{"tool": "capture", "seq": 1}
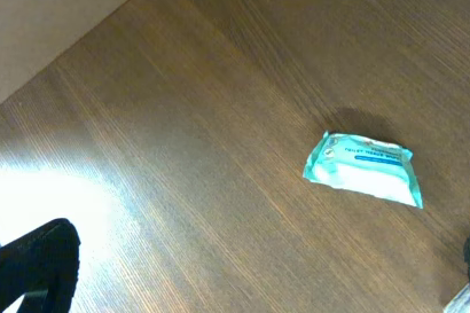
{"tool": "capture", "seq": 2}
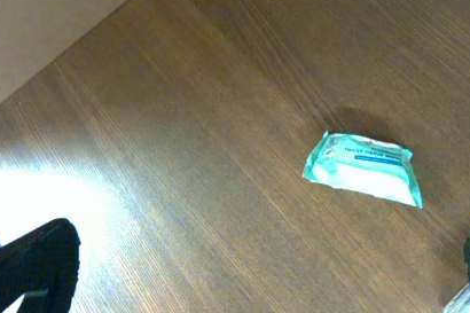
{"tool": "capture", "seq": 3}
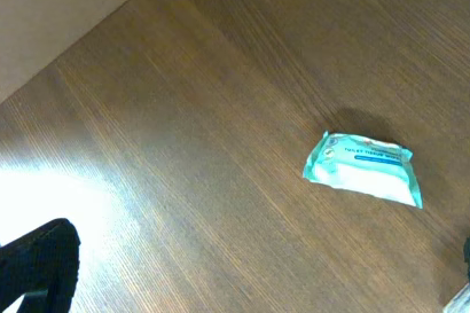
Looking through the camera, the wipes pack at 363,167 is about 386 millimetres away.
